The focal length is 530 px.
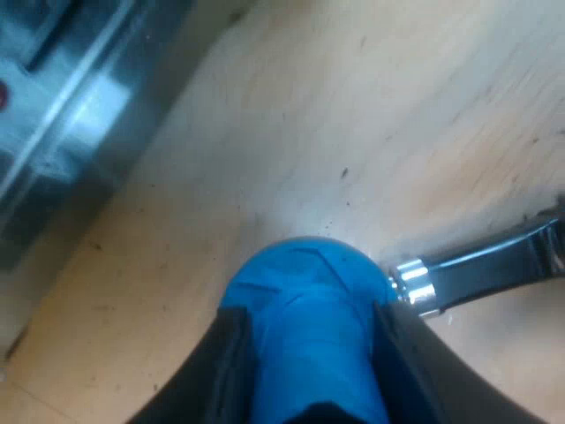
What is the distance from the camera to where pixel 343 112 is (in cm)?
23.4

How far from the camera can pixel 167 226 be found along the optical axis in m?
0.22

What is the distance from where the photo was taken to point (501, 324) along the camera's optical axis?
0.794ft

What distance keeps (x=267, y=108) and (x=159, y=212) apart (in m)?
0.06

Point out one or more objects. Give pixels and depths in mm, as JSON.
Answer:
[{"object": "blue tamper", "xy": [300, 283], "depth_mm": 128}, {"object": "handle", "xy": [494, 265], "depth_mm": 214}]

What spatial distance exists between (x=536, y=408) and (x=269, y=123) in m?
0.17

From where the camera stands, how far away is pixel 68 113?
16.7 cm

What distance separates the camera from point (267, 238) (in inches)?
9.03

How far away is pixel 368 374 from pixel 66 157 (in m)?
0.12

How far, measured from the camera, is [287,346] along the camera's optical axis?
10.0 cm

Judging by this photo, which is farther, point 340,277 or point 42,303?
point 42,303

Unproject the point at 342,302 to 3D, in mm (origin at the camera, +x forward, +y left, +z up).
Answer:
(121, -12, -17)

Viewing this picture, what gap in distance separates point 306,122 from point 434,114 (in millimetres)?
58

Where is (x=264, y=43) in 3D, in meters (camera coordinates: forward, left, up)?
(0.229, 0.011, 0.078)

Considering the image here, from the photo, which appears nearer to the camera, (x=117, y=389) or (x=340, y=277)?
(x=340, y=277)

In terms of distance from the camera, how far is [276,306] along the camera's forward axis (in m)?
0.12

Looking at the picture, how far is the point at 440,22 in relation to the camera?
0.785 ft

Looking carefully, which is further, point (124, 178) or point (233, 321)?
point (124, 178)
